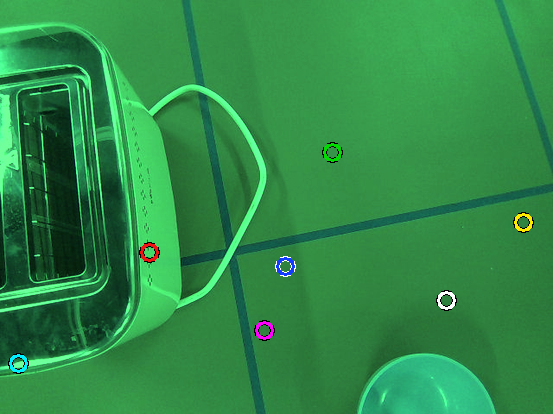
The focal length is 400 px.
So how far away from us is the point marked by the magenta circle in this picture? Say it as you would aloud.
Forty-four centimetres.
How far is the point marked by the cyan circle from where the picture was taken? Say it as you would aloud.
Twenty-six centimetres.
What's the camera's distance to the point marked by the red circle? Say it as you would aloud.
Thirty-one centimetres.
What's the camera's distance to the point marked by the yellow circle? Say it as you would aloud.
Forty-seven centimetres.
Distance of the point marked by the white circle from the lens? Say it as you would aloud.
Forty-five centimetres.
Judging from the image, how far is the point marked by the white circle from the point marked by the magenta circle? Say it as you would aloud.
Twenty-one centimetres.
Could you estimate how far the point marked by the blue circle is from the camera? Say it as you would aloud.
Forty-six centimetres.
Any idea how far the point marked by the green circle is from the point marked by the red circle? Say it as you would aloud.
Twenty-six centimetres.
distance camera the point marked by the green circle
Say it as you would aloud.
Forty-eight centimetres.
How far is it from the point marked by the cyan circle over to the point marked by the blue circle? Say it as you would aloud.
Twenty-seven centimetres.
